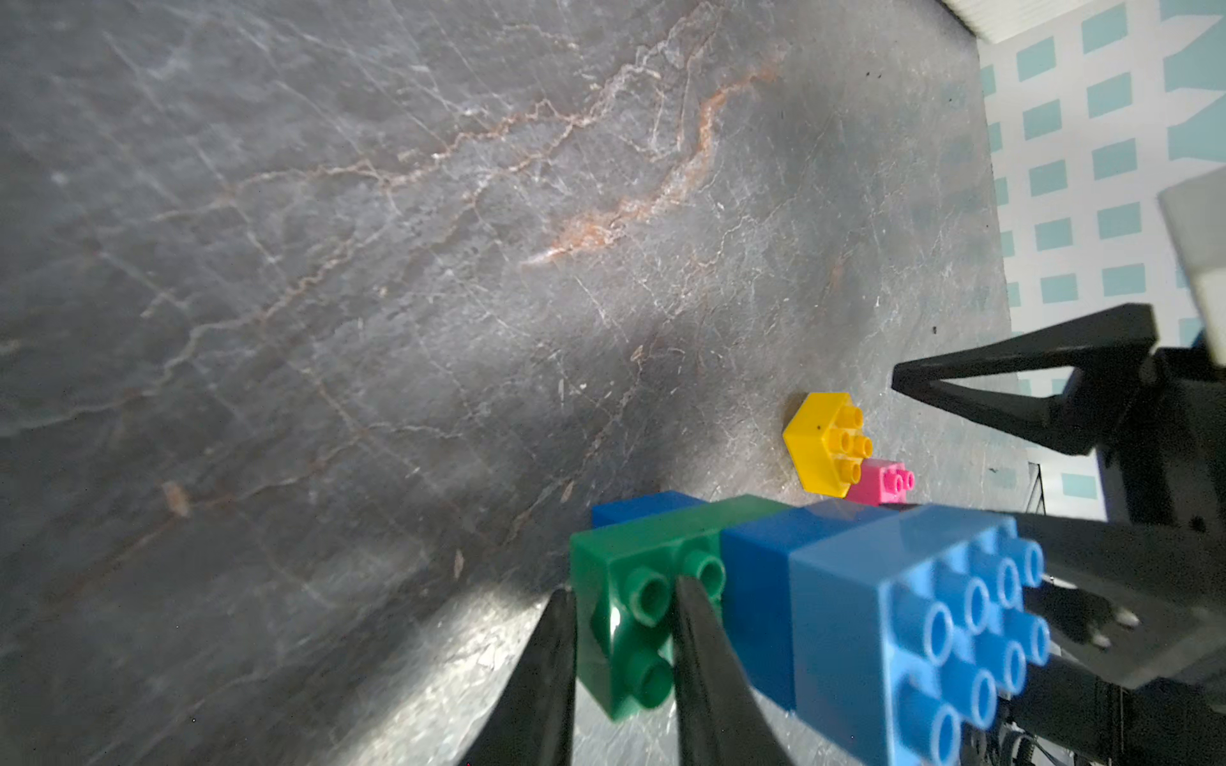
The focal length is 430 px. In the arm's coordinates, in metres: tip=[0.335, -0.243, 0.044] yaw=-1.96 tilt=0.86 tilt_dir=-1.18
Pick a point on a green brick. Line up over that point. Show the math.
Green brick: at (637, 597)
Going straight down, the gripper lands at: (618, 614)
Gap right in the image ≈ -0.003 m
Gap up in the image ≈ 0.006 m
Image right, in the arm's axes = (cos(yaw), sin(yaw)) = (cos(-1.96), sin(-1.96)) = (-0.379, -0.925)
Image up, in the arm's axes = (-sin(yaw), cos(yaw)) = (0.925, -0.379)
Move = gap right × image right + gap up × image up = -0.003 × (-0.379, -0.925) + 0.006 × (0.925, -0.379) = (0.007, 0.001) m
Goal = tip + move = (0.335, -0.243) + (0.007, 0.001) = (0.342, -0.242) m
Length of the move = √(0.007² + 0.001²) = 0.007 m
Lined up before the move (within 0.02 m)? 0.007 < 0.02, so yes
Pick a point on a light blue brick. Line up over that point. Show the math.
Light blue brick: at (915, 630)
Going straight down, the gripper lands at: (618, 614)
Gap right in the image ≈ 0.026 m
Gap up in the image ≈ 0.006 m (measured in the arm's xy plane; from this camera angle, the point appears below the landing spot)
Image right, in the arm's axes = (cos(yaw), sin(yaw)) = (cos(-1.96), sin(-1.96)) = (-0.379, -0.925)
Image up, in the arm's axes = (-sin(yaw), cos(yaw)) = (0.925, -0.379)
Move = gap right × image right + gap up × image up = 0.026 × (-0.379, -0.925) + 0.006 × (0.925, -0.379) = (-0.004, -0.026) m
Goal = tip + move = (0.335, -0.243) + (-0.004, -0.026) = (0.331, -0.269) m
Length of the move = √((-0.004)² + (-0.026)²) = 0.026 m
Lined up before the move (within 0.02 m)? 0.026 ≥ 0.02, so no
